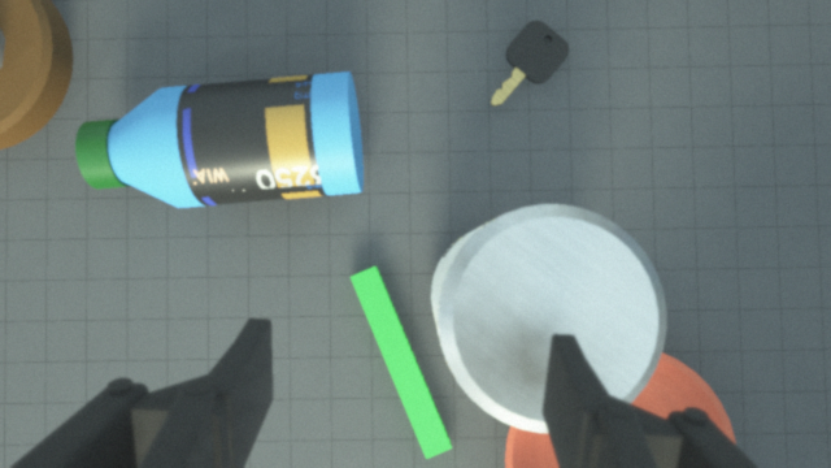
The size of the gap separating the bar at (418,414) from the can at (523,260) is 0.016m.
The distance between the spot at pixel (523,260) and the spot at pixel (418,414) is 0.137m.
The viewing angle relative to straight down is 2 degrees.
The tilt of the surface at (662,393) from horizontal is 34 degrees.
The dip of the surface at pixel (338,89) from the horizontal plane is 33 degrees.
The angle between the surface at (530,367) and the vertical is 90 degrees.
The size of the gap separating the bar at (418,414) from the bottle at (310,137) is 0.036m.
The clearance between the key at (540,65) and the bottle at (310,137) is 0.064m.
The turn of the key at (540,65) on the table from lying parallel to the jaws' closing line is 52 degrees.
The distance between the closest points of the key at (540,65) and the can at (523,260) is 0.058m.
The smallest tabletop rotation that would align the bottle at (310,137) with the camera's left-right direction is 5 degrees.
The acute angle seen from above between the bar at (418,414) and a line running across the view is 67 degrees.
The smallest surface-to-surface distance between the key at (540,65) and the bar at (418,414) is 0.096m.
